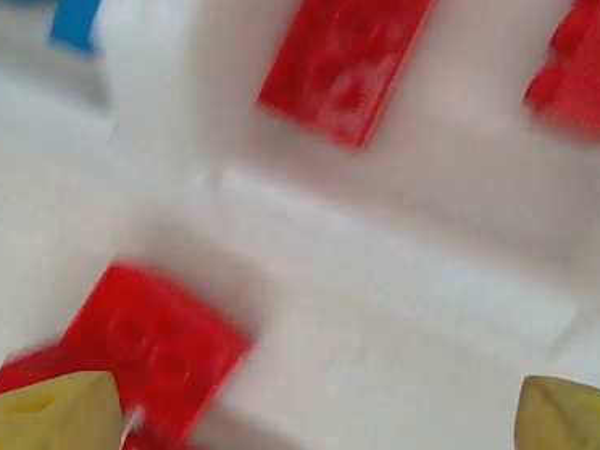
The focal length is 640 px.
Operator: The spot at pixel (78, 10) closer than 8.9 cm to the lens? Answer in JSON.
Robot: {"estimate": false}
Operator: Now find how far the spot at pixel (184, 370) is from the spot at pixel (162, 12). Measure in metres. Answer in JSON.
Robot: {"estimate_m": 0.105}
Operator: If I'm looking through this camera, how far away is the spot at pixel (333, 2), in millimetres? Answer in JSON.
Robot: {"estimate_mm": 168}
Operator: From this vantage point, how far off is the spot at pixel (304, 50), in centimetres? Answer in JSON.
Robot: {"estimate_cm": 17.0}
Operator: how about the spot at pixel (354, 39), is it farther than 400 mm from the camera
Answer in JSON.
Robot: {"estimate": false}
